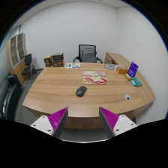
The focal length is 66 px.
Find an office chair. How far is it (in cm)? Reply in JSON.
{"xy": [89, 53], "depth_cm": 138.0}
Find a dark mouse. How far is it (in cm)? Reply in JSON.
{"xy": [81, 91], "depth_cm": 48.7}
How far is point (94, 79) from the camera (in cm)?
63.5
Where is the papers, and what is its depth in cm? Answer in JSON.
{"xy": [94, 76], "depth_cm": 68.1}
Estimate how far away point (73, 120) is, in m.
0.461
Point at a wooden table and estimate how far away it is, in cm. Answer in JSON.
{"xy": [52, 94], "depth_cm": 48.7}
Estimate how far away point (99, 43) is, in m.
1.637
